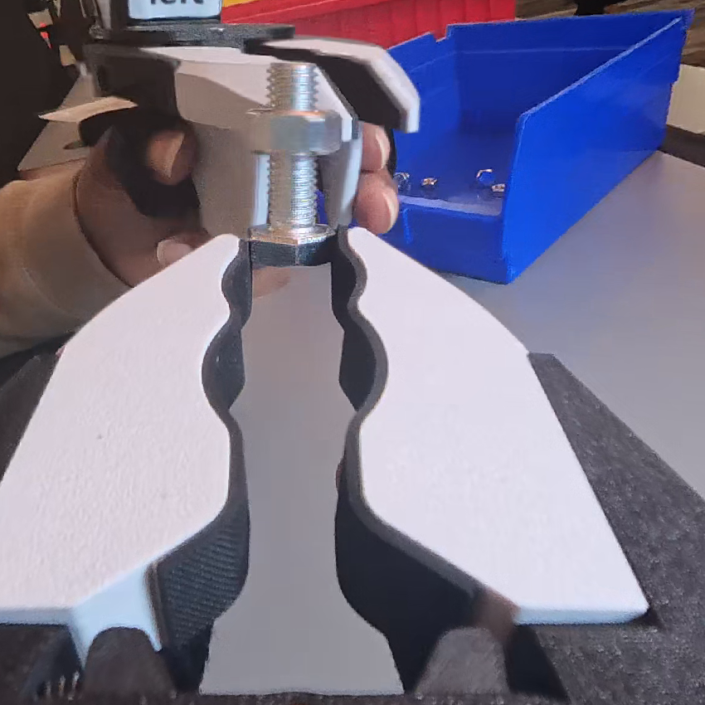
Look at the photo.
Question: Distance of the surface at (x=503, y=138) from camera < 10 inches? (Y/N)
Answer: N

Question: Give me the range from the camera to the surface at (x=196, y=431). Measure in inches. Tell me briefly.
Answer: It's about 3.2 inches away.

Question: 5 inches: is the surface at (x=415, y=451) farther than that from the camera? (Y/N)
Answer: N

Question: Need depth of the surface at (x=494, y=595) from the camera. Measure in inches. Tell me briefly.
Answer: It's roughly 2.7 inches from the lens.

Question: If I'm looking through this camera, how far away is the surface at (x=186, y=581), in inches? Tell me briefly.
Answer: About 2.8 inches.

